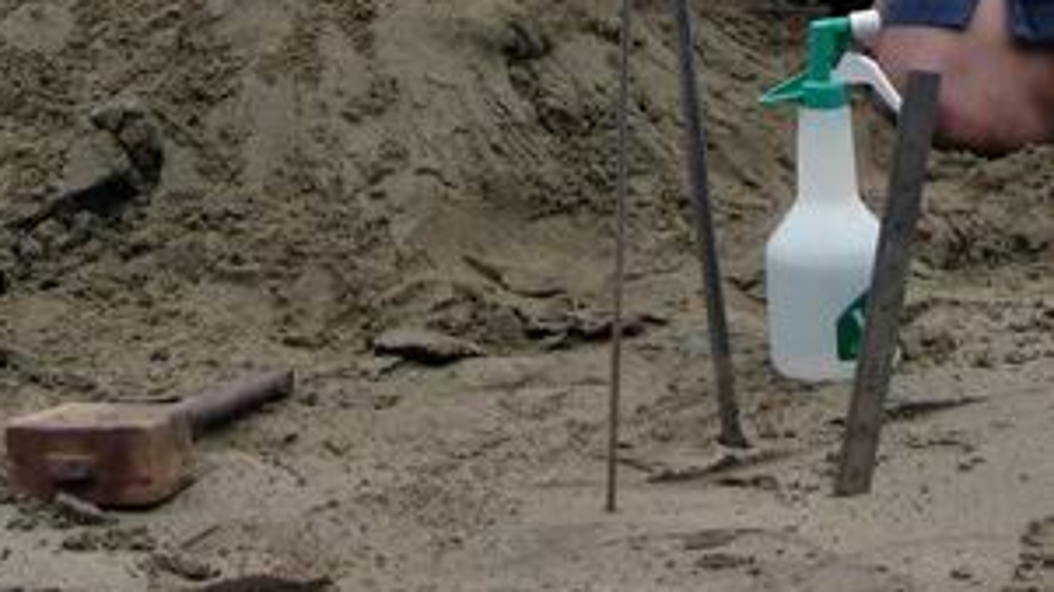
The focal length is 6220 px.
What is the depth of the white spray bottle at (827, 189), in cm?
570.8
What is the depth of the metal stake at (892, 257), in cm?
524.6
